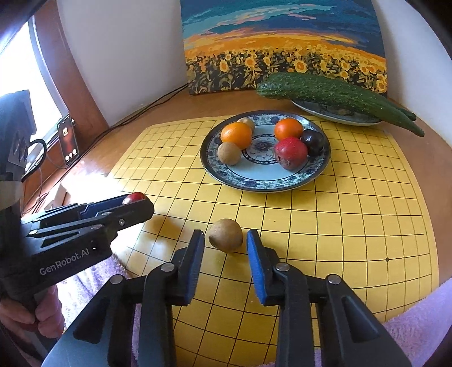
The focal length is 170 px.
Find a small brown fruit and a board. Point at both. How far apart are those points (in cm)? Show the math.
Small brown fruit: pixel (225, 235), depth: about 11.9 cm
Board: pixel (353, 212), depth: about 12.9 cm
Difference across the image: about 11.8 cm
Depth difference = 12.9 - 11.9 = 1.0 cm
Straight-line distance = sqrt(difference across the image^2 + depth difference^2) = sqrt(11.8^2 + 1.0^2) = 11.8 cm
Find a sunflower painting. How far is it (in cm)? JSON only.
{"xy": [282, 45], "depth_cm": 26.5}
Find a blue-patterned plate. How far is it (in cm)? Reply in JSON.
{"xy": [254, 181], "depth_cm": 16.8}
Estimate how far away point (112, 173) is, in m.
0.250
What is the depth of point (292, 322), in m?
0.043
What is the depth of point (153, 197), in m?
0.191
